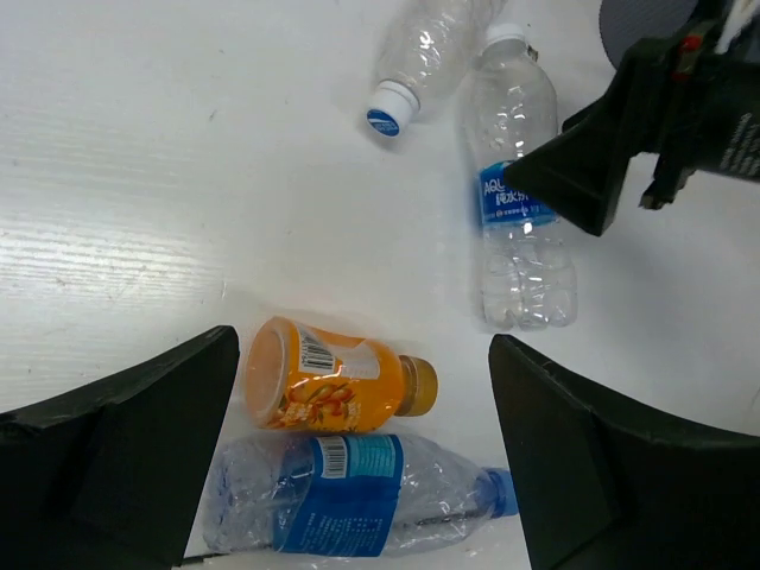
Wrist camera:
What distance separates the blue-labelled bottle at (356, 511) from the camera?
272 mm
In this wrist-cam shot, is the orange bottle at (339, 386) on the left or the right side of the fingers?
Left
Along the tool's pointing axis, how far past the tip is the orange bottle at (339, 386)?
36 mm
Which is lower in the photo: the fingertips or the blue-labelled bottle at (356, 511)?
The blue-labelled bottle at (356, 511)
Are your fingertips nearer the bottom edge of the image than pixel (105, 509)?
No
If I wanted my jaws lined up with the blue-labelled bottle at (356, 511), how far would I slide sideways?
Left: 7 mm
